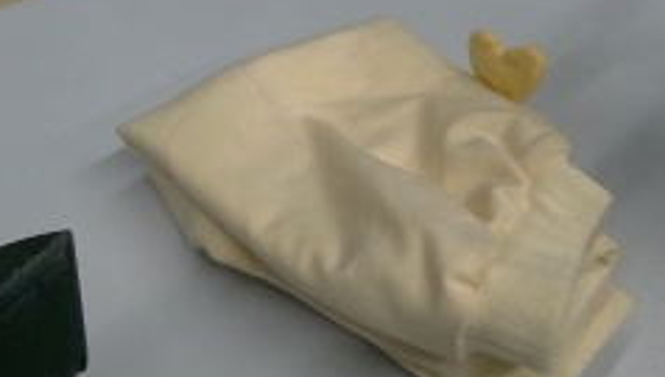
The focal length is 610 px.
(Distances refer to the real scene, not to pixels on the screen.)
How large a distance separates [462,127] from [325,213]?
7.5 centimetres

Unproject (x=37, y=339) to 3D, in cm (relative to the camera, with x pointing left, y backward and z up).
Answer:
(3.6, -7.2, -1.8)

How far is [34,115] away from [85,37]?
6.8 cm

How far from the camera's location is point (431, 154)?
262 mm

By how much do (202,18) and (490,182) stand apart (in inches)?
8.80

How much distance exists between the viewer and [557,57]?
402 mm

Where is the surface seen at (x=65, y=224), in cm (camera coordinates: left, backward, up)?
(11.7, -26.3, -1.6)

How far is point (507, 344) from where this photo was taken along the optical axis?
0.184 meters

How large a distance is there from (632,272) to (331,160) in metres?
0.158

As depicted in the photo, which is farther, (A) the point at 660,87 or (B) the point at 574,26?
(B) the point at 574,26

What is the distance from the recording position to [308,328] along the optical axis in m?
0.246

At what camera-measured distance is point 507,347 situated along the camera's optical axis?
7.26 inches

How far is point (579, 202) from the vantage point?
0.232 meters

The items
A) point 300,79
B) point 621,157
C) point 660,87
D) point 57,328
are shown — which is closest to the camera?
point 57,328

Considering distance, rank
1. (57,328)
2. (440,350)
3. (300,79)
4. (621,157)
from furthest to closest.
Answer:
(621,157)
(300,79)
(440,350)
(57,328)

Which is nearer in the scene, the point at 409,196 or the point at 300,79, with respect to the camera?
the point at 409,196

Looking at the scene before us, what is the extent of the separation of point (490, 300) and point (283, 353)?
91mm

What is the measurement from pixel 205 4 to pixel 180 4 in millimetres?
16

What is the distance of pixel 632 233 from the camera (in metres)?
0.307

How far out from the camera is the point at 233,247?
9.36 inches

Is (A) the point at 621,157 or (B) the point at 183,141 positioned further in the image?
(A) the point at 621,157

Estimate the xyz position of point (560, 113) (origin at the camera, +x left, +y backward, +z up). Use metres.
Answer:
(-0.136, -0.364, 0.045)

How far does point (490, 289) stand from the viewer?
0.187 metres
